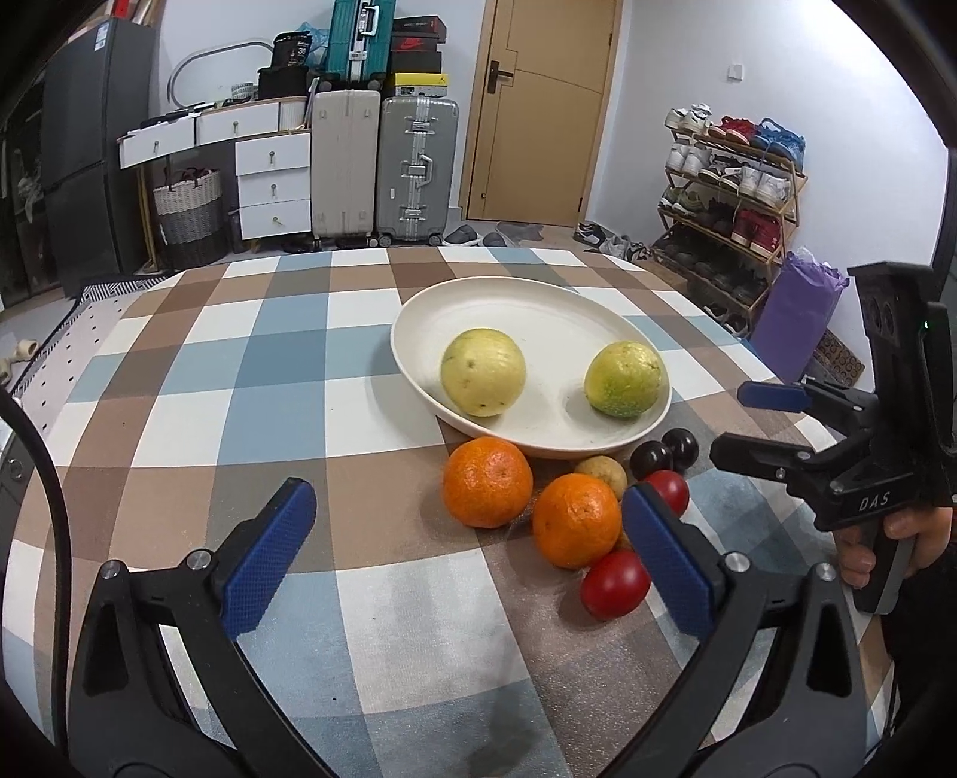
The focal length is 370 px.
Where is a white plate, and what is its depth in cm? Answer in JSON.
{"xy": [560, 328], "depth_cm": 31.0}
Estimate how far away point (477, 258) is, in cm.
43.5
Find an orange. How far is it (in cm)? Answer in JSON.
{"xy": [486, 482], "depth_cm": 14.5}
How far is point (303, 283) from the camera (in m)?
0.33
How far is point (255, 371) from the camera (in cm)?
22.5
